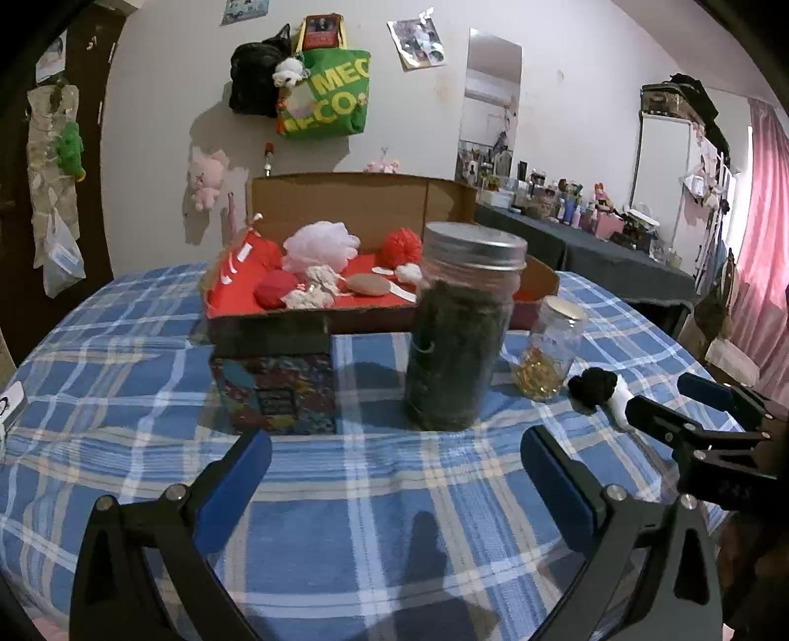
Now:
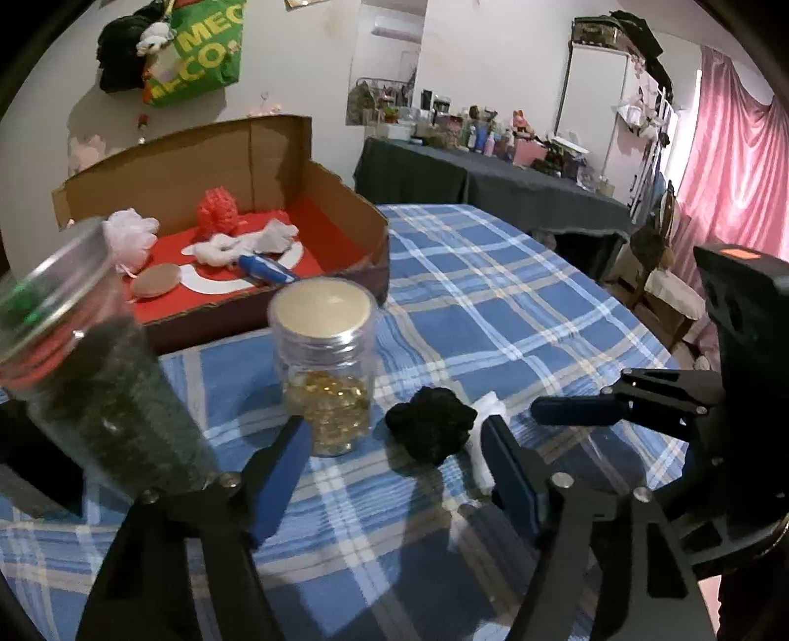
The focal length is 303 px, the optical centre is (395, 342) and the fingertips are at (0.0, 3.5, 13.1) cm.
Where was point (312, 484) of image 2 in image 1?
[537, 413]
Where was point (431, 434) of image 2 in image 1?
[599, 385]
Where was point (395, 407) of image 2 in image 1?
[573, 377]
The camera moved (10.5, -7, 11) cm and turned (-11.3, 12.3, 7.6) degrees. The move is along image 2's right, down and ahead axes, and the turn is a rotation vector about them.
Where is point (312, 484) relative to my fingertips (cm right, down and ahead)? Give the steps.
In image 1: (537, 413)
Lens distortion: too large to triangulate
Depth ~ 13.0 cm
Right of the camera ~ -4.0 cm
Down from the camera ~ 6.8 cm
From the fingertips = (right, down, depth) - fingertips = (-4.0, 6.8, 13.0) - (0.0, 3.5, 13.1) = (-4.0, 3.3, -0.1) cm
Would closing now pinch that exact spot? no
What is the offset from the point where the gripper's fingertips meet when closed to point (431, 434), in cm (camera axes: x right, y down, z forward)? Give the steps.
In image 1: (599, 385)
Lens distortion: large, but it mostly cancels out here
Without the rotation = (599, 385) rotated by (11.3, -12.3, -7.6) degrees = (515, 303)
Shift in y = 303 - 434 = -131 px
Pixels from centre = 303 - 342 = -39 px
Depth = (focal length * move down - pixels from centre * move ahead) / shift = (303 * (-7) - (-39) * 11) / (-131) = (-2121 - (-429)) / (-131) = -1692 / (-131) = 12.9 cm
Right of the camera ~ 1.6 cm
Down from the camera ~ 4.1 cm
From the fingertips = (right, down, depth) - fingertips = (1.6, 4.1, 12.9) - (0.0, 3.5, 13.1) = (1.6, 0.6, -0.2) cm
Would closing now pinch that exact spot? yes
